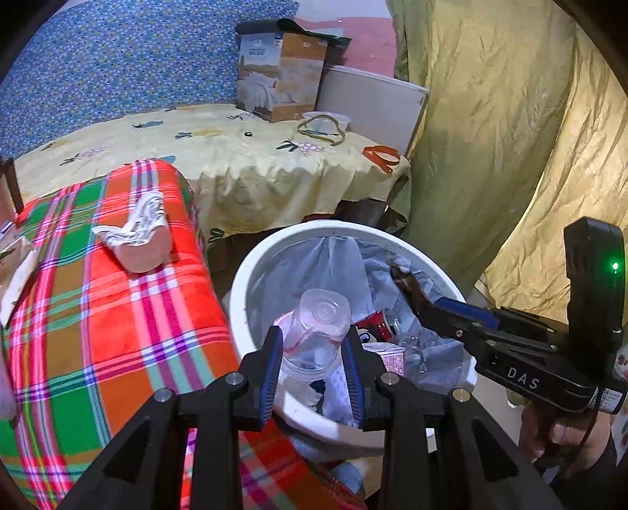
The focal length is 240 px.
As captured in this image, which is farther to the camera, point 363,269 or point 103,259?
point 363,269

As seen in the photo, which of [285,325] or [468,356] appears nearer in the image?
[285,325]

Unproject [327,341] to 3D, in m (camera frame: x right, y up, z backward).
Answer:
(0.007, -0.031, -0.103)

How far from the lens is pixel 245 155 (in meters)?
0.568

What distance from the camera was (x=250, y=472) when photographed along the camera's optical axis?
0.317ft

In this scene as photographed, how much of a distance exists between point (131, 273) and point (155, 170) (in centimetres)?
23.1

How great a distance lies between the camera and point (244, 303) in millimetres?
176

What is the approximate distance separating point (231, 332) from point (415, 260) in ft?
0.744

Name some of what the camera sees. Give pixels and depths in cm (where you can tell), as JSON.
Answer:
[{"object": "bowl", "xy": [326, 122], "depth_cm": 94.4}, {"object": "orange band", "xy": [381, 157]}, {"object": "box", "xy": [279, 75], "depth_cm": 84.5}, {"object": "yellow sheet", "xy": [236, 157], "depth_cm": 55.3}, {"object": "plaid blanket", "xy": [98, 314]}, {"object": "crumpled wrapper", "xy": [137, 232], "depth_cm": 16.0}]

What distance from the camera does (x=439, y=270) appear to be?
26.3 centimetres

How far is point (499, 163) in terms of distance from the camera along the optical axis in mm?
578

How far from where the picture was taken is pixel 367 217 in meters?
1.022

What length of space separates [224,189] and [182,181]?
0.573 feet

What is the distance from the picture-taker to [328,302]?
0.359 feet

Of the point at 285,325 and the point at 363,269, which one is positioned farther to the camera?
the point at 363,269

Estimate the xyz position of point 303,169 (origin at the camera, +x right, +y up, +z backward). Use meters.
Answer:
(-0.021, 0.276, -0.620)

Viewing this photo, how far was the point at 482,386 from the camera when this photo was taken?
2.350 feet

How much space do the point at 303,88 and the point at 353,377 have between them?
4.390 ft
